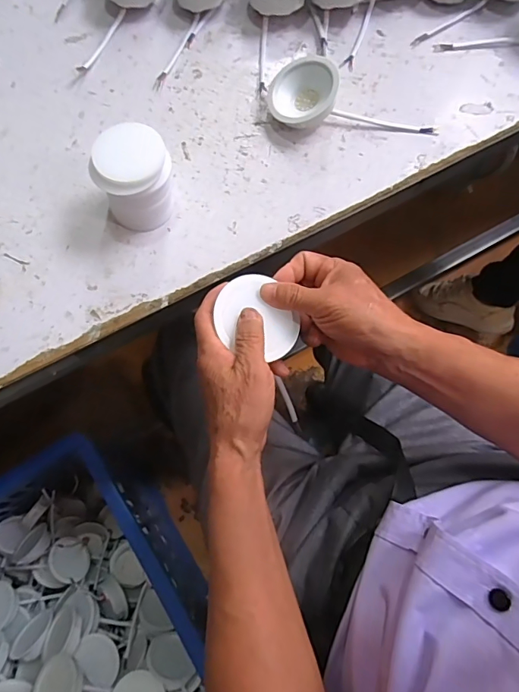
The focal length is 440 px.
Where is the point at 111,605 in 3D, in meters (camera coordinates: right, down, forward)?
(-0.246, 0.423, 0.743)

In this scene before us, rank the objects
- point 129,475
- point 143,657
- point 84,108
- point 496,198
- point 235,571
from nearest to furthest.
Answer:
point 235,571 < point 84,108 < point 143,657 < point 129,475 < point 496,198

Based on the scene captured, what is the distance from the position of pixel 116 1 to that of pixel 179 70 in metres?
0.111

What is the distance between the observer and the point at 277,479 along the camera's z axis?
47.7cm

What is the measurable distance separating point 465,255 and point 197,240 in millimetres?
992

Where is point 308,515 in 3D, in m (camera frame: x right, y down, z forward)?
(0.046, 0.162, 0.448)

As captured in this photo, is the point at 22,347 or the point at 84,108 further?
the point at 84,108

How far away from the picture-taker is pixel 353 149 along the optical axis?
0.452m

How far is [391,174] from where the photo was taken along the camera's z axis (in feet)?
1.459

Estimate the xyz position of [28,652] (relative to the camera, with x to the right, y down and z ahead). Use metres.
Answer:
(-0.351, 0.459, 0.677)

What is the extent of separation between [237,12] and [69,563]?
2.829 ft

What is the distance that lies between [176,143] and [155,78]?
9.4cm

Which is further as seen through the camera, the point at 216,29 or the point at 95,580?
the point at 95,580

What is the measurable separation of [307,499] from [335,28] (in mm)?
523

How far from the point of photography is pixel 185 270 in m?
0.402

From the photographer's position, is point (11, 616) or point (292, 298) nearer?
point (292, 298)

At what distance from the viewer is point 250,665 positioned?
11.17 inches

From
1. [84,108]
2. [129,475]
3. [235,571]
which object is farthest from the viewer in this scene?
[129,475]

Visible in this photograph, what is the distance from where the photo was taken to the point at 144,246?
1.329 ft

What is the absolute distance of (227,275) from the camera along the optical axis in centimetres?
40.8

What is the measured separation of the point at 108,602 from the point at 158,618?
10.4cm

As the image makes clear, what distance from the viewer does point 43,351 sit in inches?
14.62

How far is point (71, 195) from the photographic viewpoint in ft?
1.366
